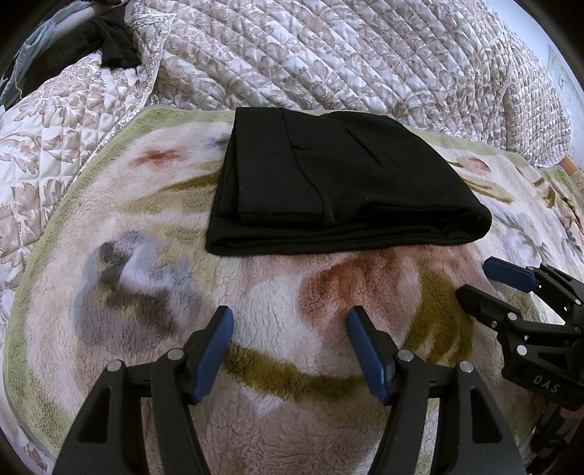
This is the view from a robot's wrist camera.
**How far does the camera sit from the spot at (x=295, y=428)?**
Around 0.08 m

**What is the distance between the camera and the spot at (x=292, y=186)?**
Around 0.14 m

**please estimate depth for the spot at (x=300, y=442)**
Around 0.07 m

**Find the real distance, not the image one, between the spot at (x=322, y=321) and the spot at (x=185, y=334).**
Around 0.07 m

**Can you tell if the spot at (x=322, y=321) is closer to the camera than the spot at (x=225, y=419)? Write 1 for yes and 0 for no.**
0

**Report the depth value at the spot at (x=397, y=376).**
Around 0.06 m

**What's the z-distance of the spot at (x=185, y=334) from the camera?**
Around 0.10 m

